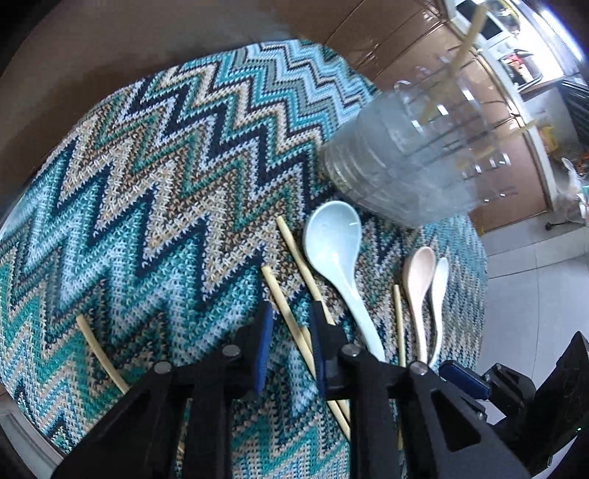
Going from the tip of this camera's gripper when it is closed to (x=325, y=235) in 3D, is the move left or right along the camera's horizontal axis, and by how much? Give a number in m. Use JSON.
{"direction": "right", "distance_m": 0.023}

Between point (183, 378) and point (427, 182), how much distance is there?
180mm

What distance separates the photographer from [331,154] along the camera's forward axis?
0.556 feet

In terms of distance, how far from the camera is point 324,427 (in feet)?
0.425

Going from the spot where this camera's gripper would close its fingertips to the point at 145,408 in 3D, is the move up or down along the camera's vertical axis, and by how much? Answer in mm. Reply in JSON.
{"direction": "down", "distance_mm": 19}

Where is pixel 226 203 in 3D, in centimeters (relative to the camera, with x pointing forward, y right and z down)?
(13.8, -4.1, -2.9)

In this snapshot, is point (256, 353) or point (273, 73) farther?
point (273, 73)

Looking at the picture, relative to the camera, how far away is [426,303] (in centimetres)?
21.6

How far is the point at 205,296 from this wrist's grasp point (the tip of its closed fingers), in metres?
0.050

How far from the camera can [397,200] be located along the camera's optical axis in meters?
0.167

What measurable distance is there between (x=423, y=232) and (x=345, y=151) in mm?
159

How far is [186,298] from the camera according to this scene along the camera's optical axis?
115mm

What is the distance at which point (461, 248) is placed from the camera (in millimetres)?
300

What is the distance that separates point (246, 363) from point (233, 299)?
0.056 m

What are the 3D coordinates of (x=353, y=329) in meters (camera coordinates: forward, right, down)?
(0.161, 0.048, 0.062)

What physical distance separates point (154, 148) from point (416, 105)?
0.548ft

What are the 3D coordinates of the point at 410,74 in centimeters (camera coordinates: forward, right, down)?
(61.3, 47.9, -70.0)

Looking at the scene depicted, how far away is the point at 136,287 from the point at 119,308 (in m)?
0.016

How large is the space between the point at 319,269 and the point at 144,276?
0.108m

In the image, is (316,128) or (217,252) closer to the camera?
(217,252)

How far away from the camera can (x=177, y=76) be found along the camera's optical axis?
0.136 m

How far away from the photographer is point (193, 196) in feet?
0.420

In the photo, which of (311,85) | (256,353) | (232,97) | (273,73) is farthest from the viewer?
(311,85)

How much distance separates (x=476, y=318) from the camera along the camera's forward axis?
0.944 ft

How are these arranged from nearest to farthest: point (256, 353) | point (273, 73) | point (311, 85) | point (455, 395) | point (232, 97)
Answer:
point (455, 395), point (256, 353), point (232, 97), point (273, 73), point (311, 85)

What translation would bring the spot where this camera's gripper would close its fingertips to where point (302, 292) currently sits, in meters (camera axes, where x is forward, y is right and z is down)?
(0.019, 0.008, -0.005)

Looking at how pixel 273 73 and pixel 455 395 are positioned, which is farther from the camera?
pixel 273 73
